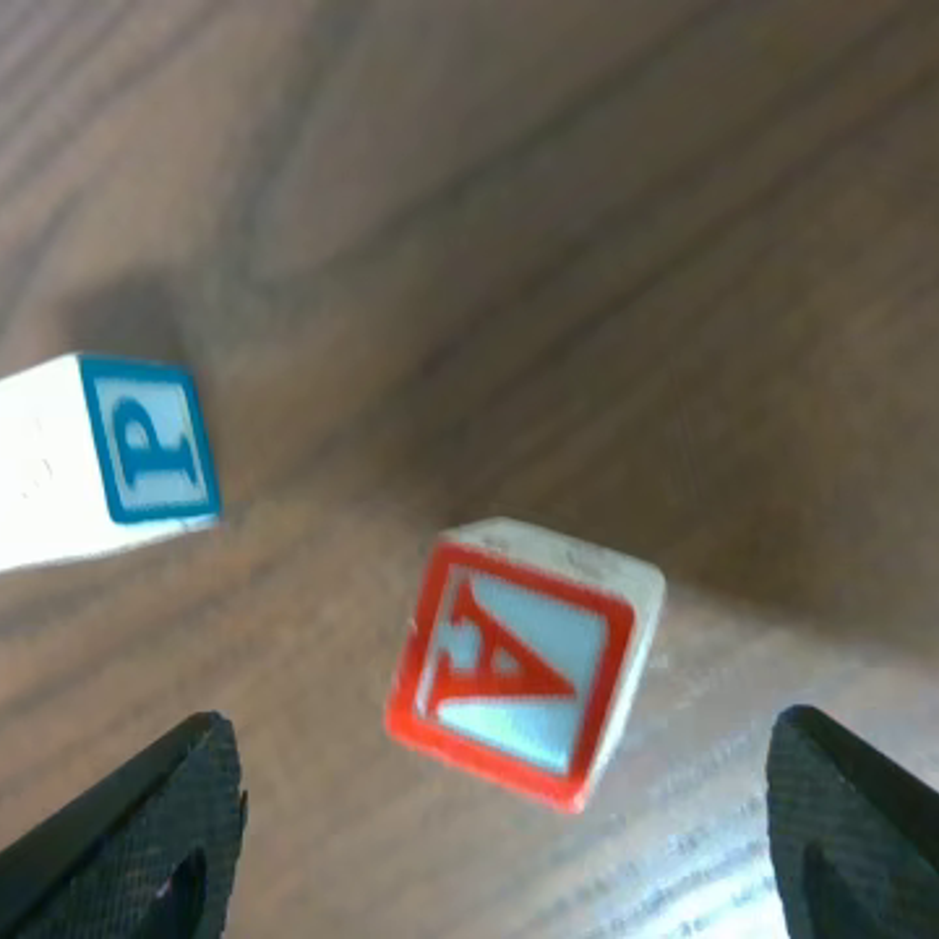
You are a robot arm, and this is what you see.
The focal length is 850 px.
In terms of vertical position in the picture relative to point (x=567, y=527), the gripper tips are further down.
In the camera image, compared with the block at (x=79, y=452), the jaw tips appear lower.
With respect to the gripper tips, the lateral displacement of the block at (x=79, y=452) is 3 inches to the left.
